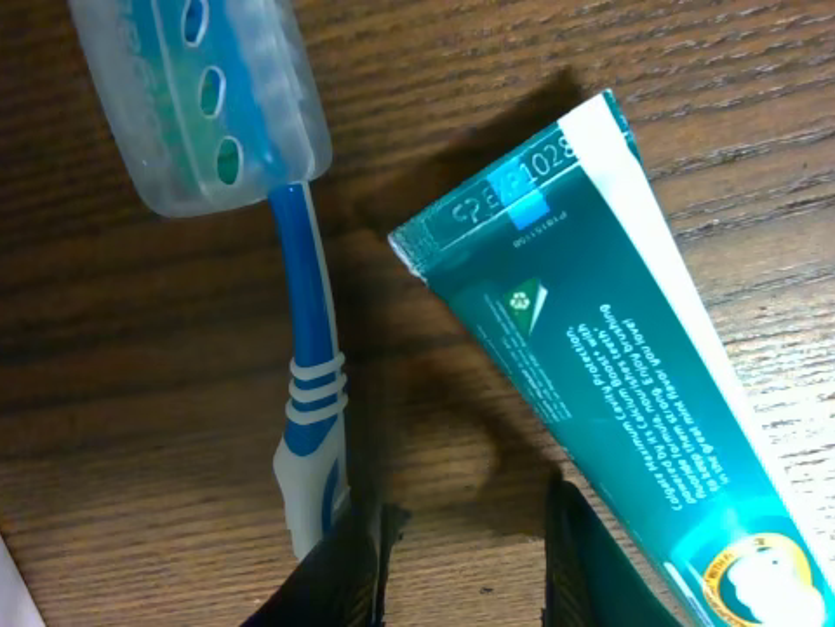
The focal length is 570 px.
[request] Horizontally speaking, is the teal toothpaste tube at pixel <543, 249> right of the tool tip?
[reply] yes
